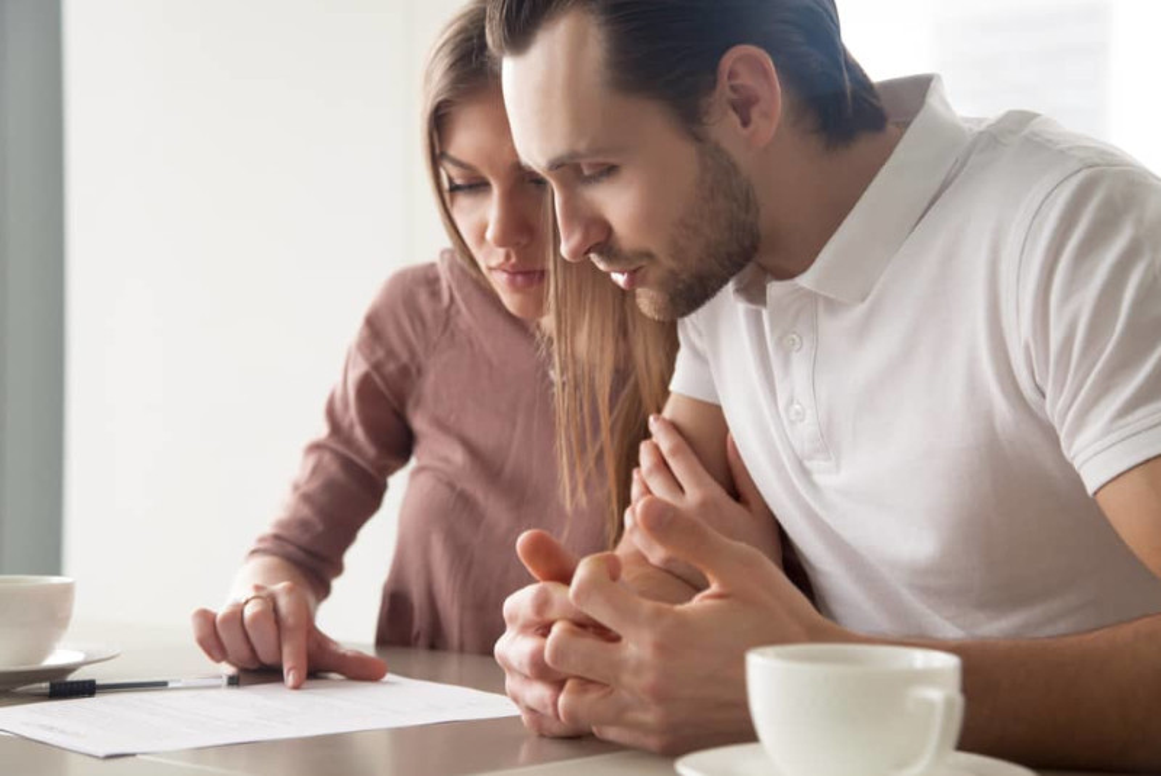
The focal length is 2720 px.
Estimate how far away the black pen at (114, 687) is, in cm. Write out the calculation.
Edges: (12, 692), (240, 677)
Actual size across the view ≈ 17.5 cm
Apparent size = √((240 − 12)² + (692 − 677)²) = 228 px
Distance = focal length × actual size / apparent size = 2720 × 17.5 / 228 = 208.8 cm
